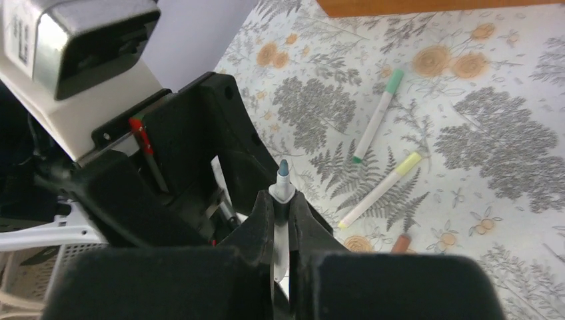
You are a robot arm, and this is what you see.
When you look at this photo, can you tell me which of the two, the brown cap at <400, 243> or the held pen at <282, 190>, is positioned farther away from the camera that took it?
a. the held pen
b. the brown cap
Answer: b.
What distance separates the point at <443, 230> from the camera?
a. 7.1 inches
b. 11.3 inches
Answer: b.
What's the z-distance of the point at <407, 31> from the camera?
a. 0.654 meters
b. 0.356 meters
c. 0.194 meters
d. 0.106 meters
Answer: b.
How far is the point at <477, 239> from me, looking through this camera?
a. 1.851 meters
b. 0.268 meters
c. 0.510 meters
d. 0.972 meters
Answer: b.
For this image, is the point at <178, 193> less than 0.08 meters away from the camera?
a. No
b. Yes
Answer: a.
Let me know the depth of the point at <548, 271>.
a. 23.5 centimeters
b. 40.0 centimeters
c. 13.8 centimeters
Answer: a.
